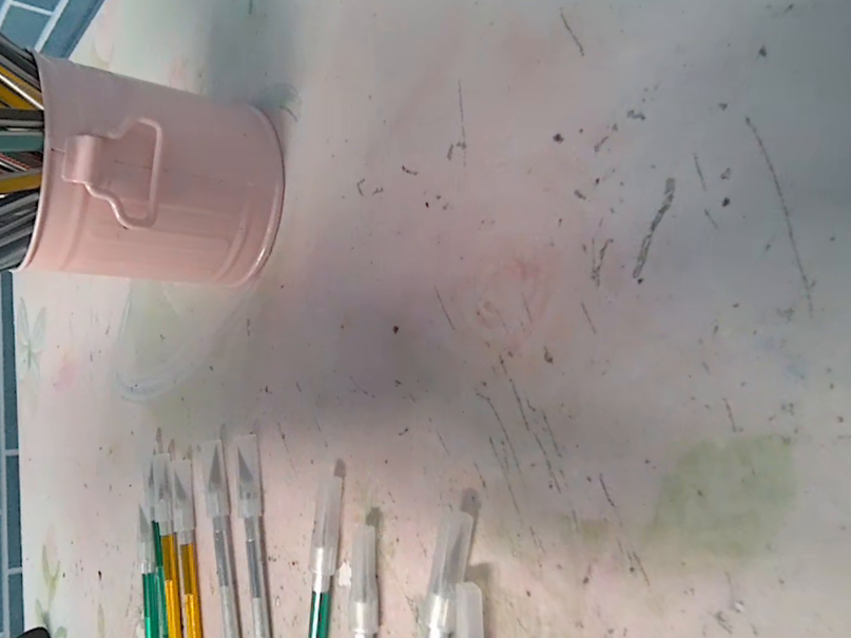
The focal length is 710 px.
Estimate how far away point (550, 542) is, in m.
0.235
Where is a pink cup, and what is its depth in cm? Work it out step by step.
Position in the image: (163, 176)
Edges: (45, 163), (283, 184)
Span in the image = sqrt((283 - 45)**2 + (184 - 163)**2) = 239 px
True span ~ 11.2 cm
Depth = focal length * true span / span in the image = 710 * 11.2 / 239 = 33.3 cm
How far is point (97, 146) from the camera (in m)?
0.294
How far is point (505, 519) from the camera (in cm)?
24.9
